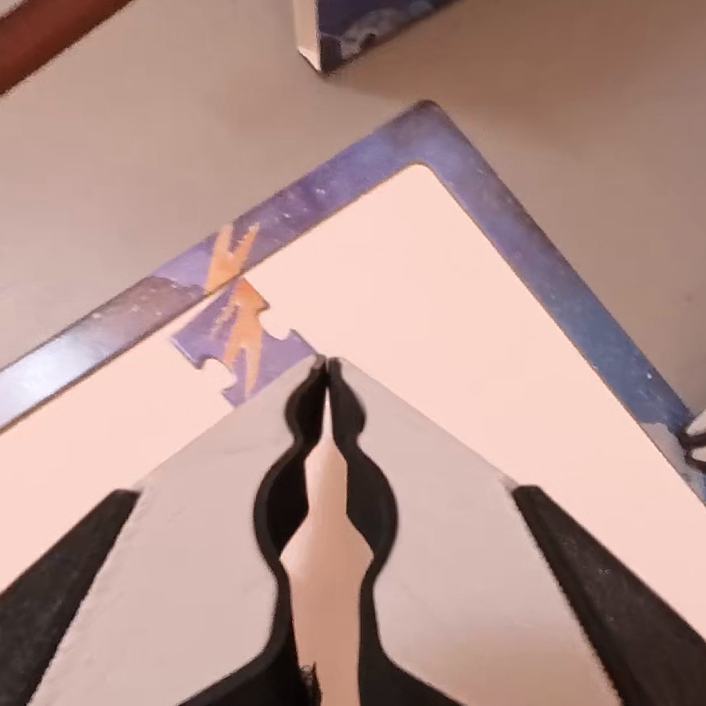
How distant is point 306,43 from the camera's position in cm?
20.0

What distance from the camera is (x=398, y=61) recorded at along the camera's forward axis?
0.210 meters

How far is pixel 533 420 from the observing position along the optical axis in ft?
0.592

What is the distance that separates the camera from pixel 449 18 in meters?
0.217

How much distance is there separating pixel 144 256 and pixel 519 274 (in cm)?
10.7

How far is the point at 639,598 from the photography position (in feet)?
0.248

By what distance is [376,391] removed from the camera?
0.392ft

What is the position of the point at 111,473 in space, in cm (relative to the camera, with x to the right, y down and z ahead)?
(-6.3, 3.2, 16.3)

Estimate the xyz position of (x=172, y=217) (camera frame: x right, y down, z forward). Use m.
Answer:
(-0.051, -0.037, 0.186)

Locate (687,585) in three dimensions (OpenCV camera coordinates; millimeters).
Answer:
(91, 64, 171)

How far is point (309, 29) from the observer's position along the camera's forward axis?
0.194 meters

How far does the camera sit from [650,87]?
218mm

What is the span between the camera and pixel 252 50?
0.206 meters
